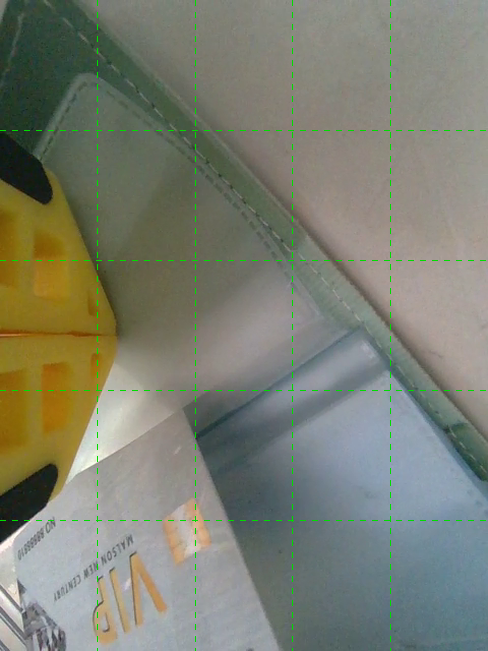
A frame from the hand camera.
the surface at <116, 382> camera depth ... 4.0 inches
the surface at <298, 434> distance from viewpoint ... 3.4 inches
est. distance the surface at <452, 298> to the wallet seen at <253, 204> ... 1.5 inches
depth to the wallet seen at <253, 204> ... 2.9 inches
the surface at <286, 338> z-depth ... 3.2 inches
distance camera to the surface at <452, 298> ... 2.6 inches
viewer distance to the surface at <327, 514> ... 3.5 inches
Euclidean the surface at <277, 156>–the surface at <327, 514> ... 3.0 inches
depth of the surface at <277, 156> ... 2.7 inches
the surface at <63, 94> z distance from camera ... 2.9 inches
